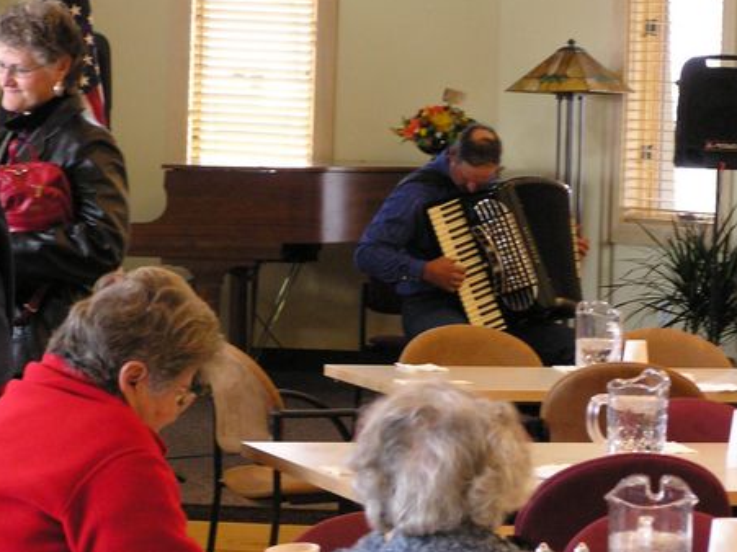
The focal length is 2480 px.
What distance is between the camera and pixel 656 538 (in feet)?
12.3

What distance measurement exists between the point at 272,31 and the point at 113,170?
31.9ft

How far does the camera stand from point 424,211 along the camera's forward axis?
31.0 feet

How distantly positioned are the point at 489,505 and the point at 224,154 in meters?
12.3

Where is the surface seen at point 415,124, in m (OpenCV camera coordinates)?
(0.26, -0.84, 13.84)

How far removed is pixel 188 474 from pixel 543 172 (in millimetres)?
4951

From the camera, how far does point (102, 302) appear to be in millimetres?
3516

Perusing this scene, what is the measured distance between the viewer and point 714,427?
6274mm

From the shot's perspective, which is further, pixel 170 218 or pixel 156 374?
pixel 170 218

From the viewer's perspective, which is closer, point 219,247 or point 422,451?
point 422,451

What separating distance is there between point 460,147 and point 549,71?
4.31 meters

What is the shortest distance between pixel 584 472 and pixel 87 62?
23.2ft

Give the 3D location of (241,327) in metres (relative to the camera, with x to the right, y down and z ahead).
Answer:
(-0.69, 0.28, 13.42)

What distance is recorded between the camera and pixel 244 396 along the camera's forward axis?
7.52 metres

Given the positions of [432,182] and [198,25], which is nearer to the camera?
[432,182]

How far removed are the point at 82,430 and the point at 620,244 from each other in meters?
11.1

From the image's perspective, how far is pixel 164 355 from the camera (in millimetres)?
3531

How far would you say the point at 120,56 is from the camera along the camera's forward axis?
15.2 meters

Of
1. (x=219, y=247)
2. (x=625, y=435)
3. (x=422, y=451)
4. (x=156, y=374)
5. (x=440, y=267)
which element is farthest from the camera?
(x=219, y=247)

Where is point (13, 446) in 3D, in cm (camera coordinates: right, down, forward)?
(-49, 24, 346)

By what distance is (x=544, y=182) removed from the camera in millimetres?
9539

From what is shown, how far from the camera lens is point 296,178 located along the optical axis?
1308 cm

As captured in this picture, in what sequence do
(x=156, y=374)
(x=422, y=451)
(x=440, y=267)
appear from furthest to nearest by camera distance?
(x=440, y=267) → (x=156, y=374) → (x=422, y=451)
